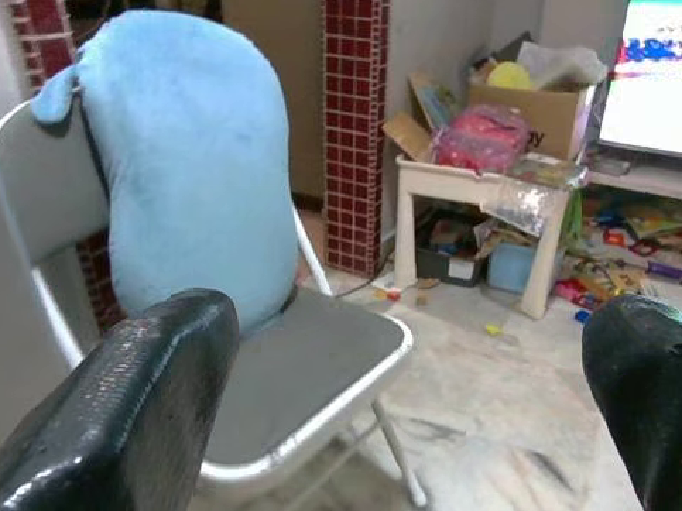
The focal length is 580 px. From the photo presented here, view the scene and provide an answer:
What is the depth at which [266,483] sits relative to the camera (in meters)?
0.67

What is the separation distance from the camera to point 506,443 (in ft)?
3.92

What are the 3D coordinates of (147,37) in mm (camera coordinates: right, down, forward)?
(-269, -304, 836)

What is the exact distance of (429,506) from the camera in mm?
1061

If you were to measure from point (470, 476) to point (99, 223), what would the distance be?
0.82 meters

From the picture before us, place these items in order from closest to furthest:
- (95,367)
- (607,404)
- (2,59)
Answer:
(95,367), (607,404), (2,59)

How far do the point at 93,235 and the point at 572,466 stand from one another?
0.99 m

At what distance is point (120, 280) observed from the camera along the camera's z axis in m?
0.78

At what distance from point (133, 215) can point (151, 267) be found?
7.3 centimetres

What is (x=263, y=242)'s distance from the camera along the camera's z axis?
890 millimetres

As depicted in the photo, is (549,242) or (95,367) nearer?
(95,367)

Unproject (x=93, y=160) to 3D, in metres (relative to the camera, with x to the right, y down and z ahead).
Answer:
(-0.330, -0.127, 0.800)

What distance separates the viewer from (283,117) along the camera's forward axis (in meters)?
0.93

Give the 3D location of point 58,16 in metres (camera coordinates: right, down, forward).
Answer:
(-0.365, -0.310, 0.787)

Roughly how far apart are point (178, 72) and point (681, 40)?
158.8cm

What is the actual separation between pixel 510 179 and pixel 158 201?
96.5 cm

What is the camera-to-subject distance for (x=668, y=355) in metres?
0.07

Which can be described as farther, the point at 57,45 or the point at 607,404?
the point at 57,45

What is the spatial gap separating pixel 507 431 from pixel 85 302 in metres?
0.89

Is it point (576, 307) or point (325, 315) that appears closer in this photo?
point (325, 315)

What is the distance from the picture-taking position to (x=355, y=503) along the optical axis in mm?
1073

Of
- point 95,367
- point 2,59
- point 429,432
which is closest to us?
point 95,367

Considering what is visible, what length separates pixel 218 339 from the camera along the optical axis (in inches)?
3.65
